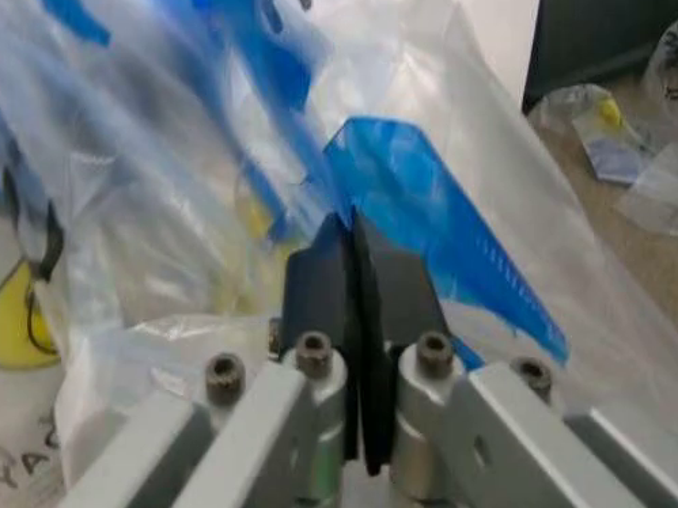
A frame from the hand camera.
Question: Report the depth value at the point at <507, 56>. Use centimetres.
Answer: 54.9

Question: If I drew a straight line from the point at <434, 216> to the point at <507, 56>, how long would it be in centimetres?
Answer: 46.2

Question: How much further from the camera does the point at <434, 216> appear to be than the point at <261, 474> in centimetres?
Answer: 9.1

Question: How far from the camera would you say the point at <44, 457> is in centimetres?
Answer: 26.1

